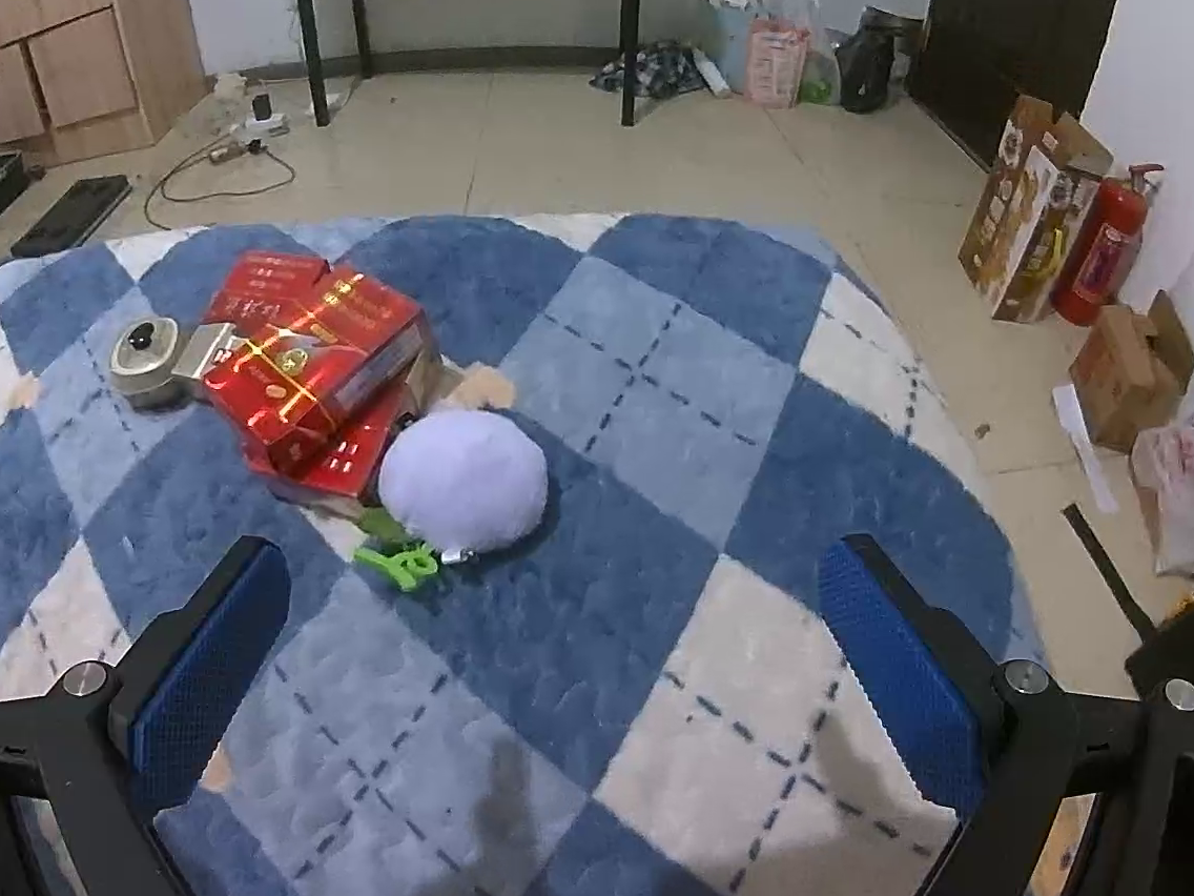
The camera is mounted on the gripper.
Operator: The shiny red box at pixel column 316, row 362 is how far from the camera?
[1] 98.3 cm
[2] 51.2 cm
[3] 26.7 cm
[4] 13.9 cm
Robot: 3
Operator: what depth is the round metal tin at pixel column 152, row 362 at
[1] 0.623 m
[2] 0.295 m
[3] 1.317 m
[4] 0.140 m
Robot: 2
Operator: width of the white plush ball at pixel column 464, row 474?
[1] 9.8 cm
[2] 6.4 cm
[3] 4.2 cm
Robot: 2
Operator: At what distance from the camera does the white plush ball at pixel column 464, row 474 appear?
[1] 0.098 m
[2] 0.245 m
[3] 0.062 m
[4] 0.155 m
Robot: 2
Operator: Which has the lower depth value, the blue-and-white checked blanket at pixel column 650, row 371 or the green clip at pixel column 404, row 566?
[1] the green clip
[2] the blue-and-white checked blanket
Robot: 1
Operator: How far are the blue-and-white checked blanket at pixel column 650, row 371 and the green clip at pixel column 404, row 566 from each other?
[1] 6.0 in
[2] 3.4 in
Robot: 1
